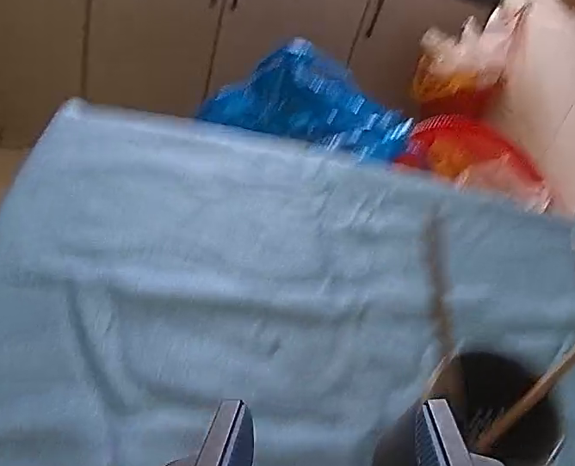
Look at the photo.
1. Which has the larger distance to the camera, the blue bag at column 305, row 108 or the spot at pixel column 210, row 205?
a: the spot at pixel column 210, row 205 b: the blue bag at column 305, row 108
b
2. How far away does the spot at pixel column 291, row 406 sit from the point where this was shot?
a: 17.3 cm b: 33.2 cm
b
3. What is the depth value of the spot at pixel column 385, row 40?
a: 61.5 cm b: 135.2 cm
b
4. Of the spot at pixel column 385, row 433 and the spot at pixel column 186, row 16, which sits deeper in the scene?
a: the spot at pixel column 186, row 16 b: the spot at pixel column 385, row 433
a
